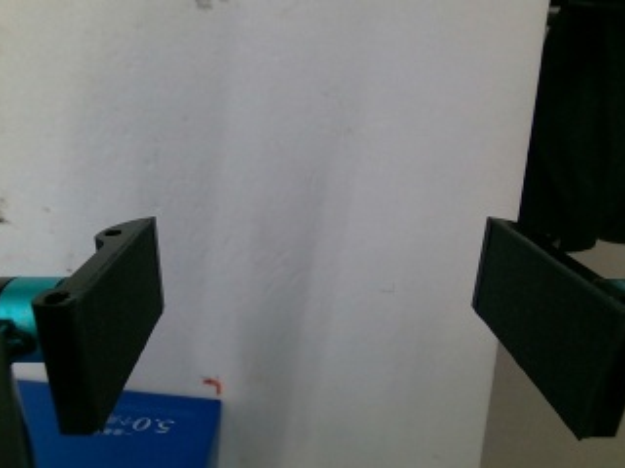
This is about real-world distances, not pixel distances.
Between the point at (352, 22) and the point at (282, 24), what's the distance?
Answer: Roughly 3.3cm.
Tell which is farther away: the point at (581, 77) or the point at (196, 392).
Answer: My answer is the point at (581, 77).
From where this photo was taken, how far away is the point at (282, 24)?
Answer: Estimated at 19.7cm.
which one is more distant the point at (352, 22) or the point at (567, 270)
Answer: The point at (352, 22) is further away.
